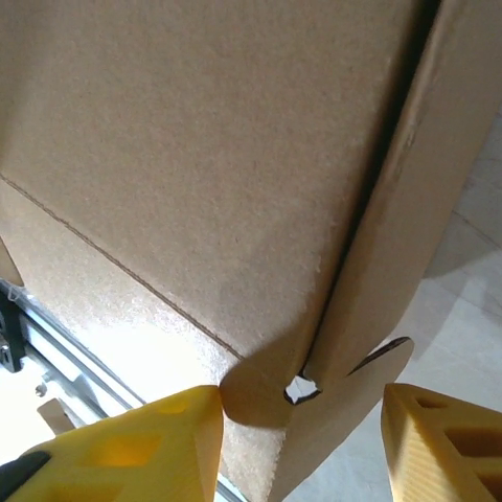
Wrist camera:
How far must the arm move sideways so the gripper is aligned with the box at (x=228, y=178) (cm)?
The arm's lateral step to align the jaws with the box at (x=228, y=178) is 1.2 cm to the left.
